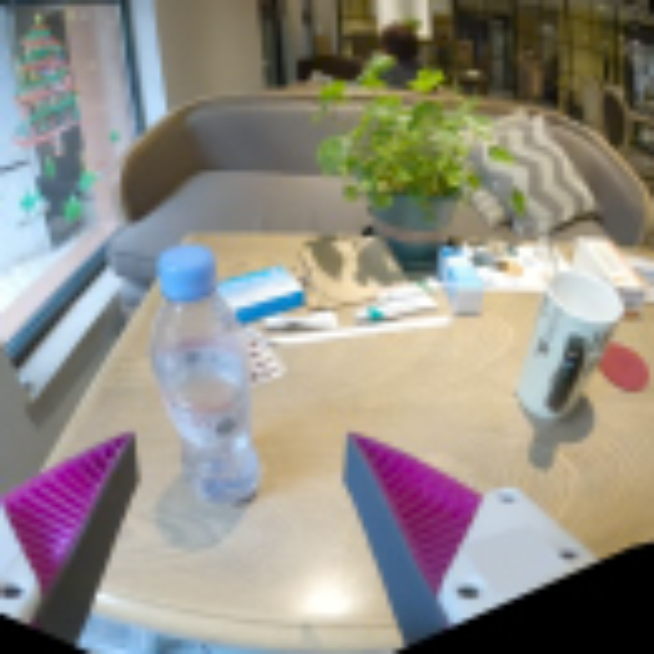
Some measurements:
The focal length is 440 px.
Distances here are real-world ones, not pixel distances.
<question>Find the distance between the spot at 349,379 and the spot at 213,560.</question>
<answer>~24 centimetres</answer>
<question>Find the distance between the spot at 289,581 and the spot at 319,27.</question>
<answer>~653 centimetres</answer>
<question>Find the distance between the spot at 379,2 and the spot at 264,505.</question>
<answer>~548 centimetres</answer>
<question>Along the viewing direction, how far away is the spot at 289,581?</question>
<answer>~29 centimetres</answer>
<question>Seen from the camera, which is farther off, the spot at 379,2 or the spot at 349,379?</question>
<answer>the spot at 379,2</answer>
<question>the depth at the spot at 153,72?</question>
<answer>~152 centimetres</answer>
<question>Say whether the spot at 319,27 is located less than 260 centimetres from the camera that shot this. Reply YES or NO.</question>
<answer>NO</answer>
